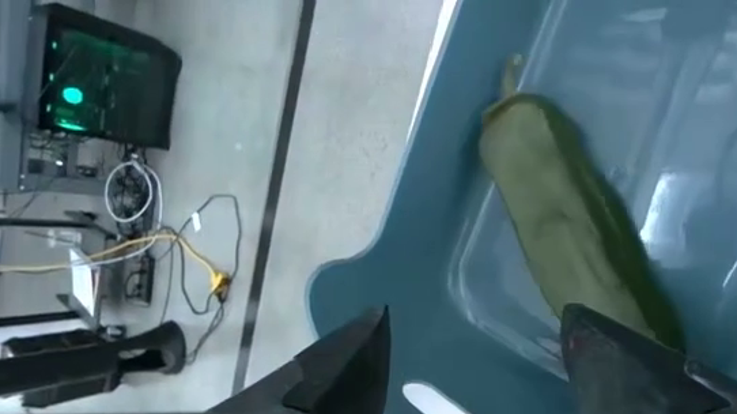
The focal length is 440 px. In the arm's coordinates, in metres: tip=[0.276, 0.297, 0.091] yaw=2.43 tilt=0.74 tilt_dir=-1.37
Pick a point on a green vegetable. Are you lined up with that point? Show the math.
Green vegetable: at (581, 252)
Spot straight below the gripper: (587, 309)
Gap right in the image ≈ 0.007 m
Gap up in the image ≈ 0.022 m
Image right, in the arm's axes = (cos(yaw), sin(yaw)) = (cos(2.43), sin(2.43)) = (-0.757, 0.653)
Image up, in the arm's axes = (-sin(yaw), cos(yaw)) = (-0.653, -0.757)
Move = gap right · image right + gap up · image up = 0.007 · (-0.757, 0.653) + 0.022 · (-0.653, -0.757) = (-0.020, -0.012) m
Target = tip + move = (0.276, 0.297) + (-0.020, -0.012) = (0.256, 0.285) m
Length of the move = √((-0.020)² + (-0.012)²) = 0.023 m
Lined up (within 0.02 m)? 0.023 ≥ 0.02, so no
